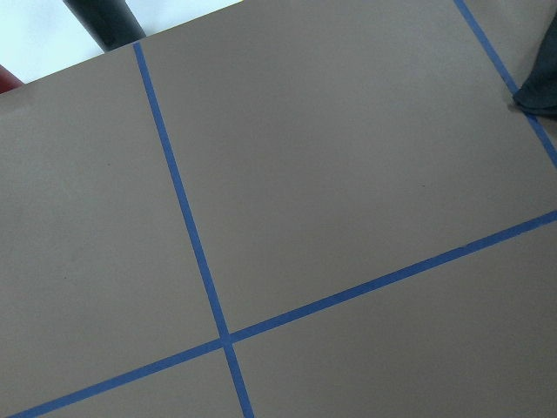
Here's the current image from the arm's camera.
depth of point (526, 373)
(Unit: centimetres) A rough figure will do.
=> Approximately 39 centimetres
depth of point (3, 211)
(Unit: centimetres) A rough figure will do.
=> Approximately 49 centimetres
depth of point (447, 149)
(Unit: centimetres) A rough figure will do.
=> Approximately 45 centimetres
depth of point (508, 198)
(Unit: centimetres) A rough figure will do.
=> Approximately 43 centimetres
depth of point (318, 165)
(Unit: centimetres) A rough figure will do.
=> Approximately 47 centimetres
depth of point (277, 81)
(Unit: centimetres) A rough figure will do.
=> Approximately 50 centimetres
